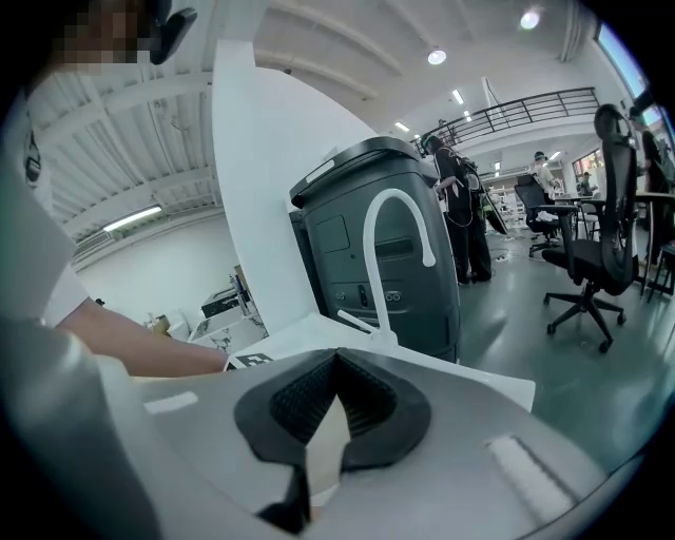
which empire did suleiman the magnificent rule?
the ottoman empire
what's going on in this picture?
it's a fisheye view of a bright, open workspace with a white curved spout in front of a big dark grey plastic unit, a person's arm on the left, and office chairs and people in the background.
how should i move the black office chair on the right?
hold it by the backrest and roll it gently along the floor on its casters.
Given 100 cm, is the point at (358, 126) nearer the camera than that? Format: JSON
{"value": false}
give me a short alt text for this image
fisheye gripper view of a busy workspace
